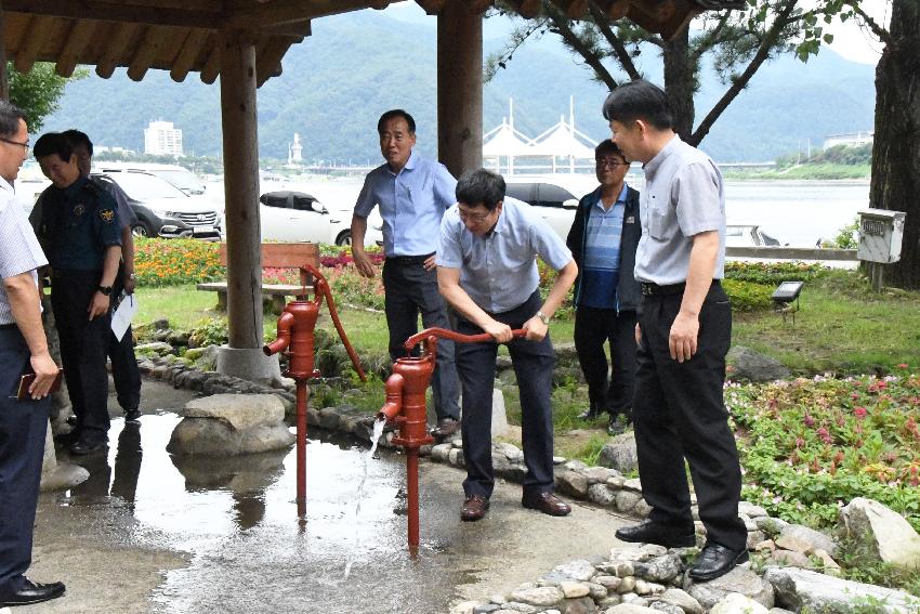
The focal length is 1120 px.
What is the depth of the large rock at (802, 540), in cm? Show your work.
Edge pixels: (777, 536), (836, 550)
Real size ≈ 26.7 cm
Size in pixels = √((836 - 777)² + (550 - 536)²) = 61 px
Depth = focal length · real size / size in pixels = 1120 · 26.7 / 61 = 490.2 cm
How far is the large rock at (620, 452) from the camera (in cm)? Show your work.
Edge pixels: (627, 431), (627, 473)
Real size ≈ 23.2 cm
Size in pixels = 473 - 431 = 42 px
Depth = focal length · real size / size in pixels = 1120 · 23.2 / 42 = 618.7 cm
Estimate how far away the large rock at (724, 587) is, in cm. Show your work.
Edge pixels: (687, 590), (773, 588)
Real size ≈ 33.7 cm
Size in pixels = √((773 - 687)² + (590 - 588)²) = 86 px
Depth = focal length · real size / size in pixels = 1120 · 33.7 / 86 = 438.9 cm
